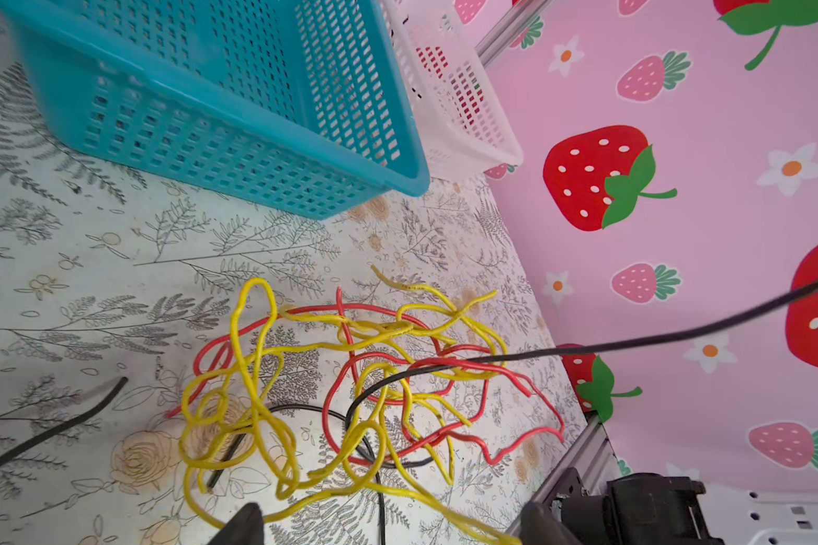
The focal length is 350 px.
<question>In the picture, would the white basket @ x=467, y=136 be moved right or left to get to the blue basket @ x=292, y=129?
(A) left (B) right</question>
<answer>A</answer>
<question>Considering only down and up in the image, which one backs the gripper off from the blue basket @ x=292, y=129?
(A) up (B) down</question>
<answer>B</answer>
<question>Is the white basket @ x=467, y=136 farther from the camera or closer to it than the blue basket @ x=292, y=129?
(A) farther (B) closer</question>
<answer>A</answer>
